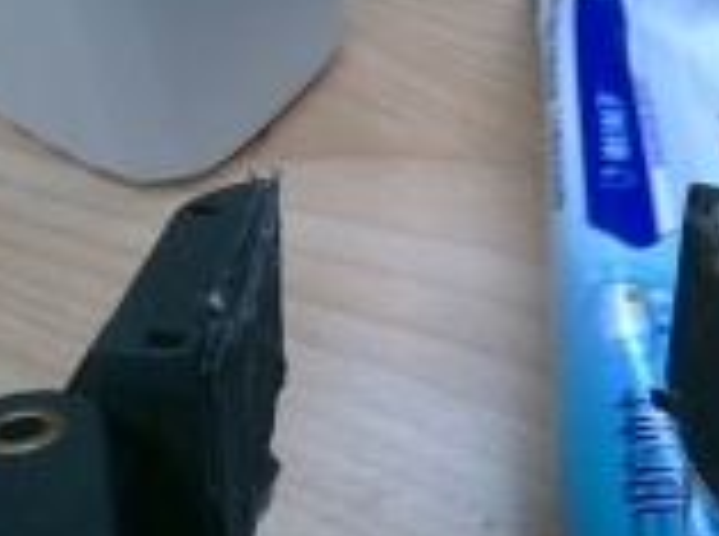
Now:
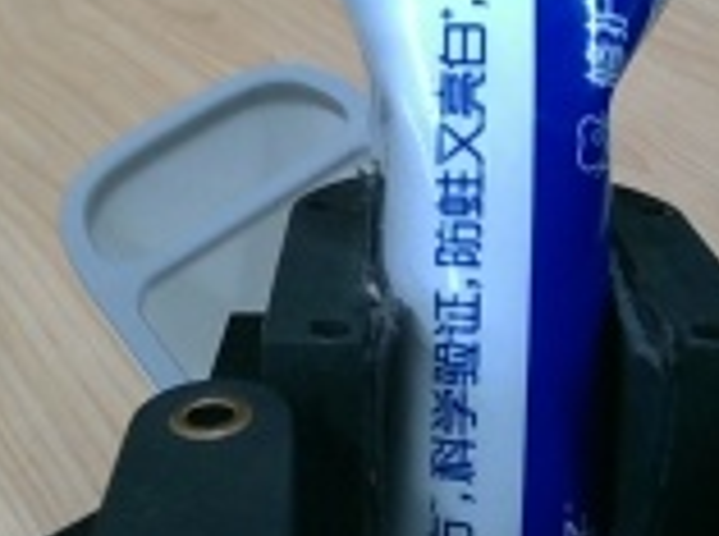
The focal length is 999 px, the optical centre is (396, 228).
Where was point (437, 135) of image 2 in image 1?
moved
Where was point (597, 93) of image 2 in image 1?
moved
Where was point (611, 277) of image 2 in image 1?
on the gripper
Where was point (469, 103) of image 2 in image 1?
moved
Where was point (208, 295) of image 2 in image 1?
out of view
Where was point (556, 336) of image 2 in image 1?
moved
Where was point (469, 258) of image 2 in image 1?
moved
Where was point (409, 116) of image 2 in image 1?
moved
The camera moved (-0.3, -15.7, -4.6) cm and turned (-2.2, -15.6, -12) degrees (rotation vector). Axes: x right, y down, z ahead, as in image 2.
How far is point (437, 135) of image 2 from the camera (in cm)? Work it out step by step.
In image 1: it moved, so can't triangulate
Estimated depth: about 8.3 cm
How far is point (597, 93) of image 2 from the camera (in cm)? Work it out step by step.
In image 1: it moved, so can't triangulate
Estimated depth: about 8.4 cm
